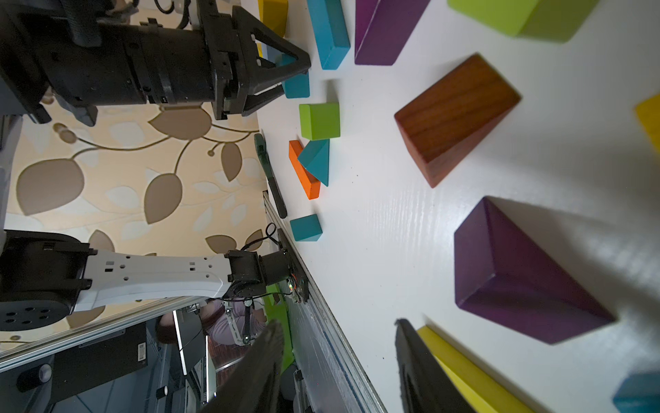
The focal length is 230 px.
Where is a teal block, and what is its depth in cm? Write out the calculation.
Pixel: (315, 155)
Endpoints: (299, 162), (328, 163)
Size in the image = √((328 − 299)² + (163 − 162)²) = 29 px
Actual size ≈ 3.4 cm
Distance from the camera = focal length × actual size ÷ size in the image = 230 × 3.4 ÷ 29 = 27.0 cm
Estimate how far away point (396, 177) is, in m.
0.160
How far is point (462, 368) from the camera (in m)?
0.132
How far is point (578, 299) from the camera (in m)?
0.078
